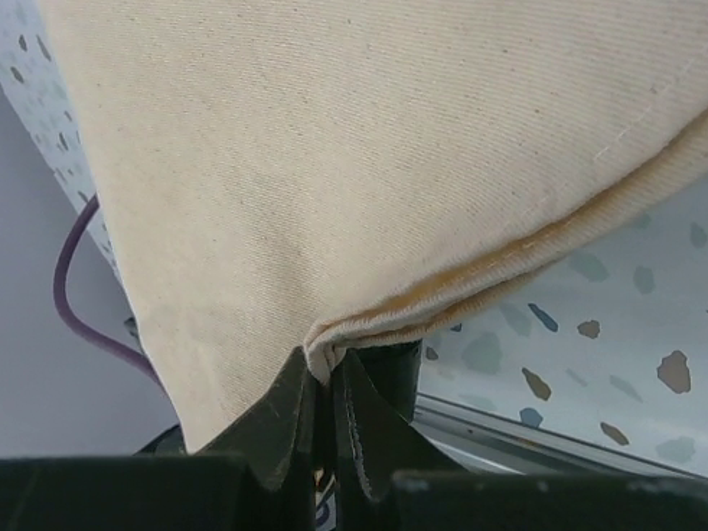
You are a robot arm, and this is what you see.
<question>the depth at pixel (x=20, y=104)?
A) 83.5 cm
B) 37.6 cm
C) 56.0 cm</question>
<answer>C)</answer>
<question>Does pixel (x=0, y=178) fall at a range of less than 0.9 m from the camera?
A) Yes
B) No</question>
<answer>A)</answer>
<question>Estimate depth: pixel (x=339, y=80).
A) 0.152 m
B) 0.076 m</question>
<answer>A)</answer>
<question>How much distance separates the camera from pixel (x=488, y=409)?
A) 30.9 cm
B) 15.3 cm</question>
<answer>A)</answer>
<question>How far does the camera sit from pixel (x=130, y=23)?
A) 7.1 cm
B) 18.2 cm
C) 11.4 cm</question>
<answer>B)</answer>
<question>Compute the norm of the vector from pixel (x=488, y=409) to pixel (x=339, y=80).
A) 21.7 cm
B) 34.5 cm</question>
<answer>A)</answer>
